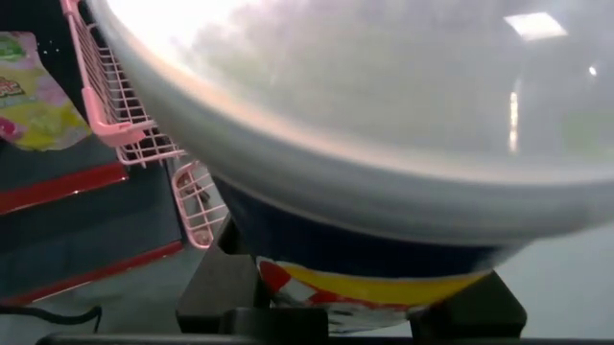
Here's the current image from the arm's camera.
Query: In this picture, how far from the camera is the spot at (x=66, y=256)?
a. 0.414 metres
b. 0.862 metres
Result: b
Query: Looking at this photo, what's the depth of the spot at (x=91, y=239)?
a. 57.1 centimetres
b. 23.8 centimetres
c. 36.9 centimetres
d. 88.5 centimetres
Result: d
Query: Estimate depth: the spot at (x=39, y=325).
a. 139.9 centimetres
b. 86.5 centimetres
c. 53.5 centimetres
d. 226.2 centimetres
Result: b
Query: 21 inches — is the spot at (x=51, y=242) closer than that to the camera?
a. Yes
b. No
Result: b
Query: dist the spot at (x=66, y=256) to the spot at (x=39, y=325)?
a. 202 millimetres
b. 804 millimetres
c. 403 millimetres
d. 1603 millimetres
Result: a
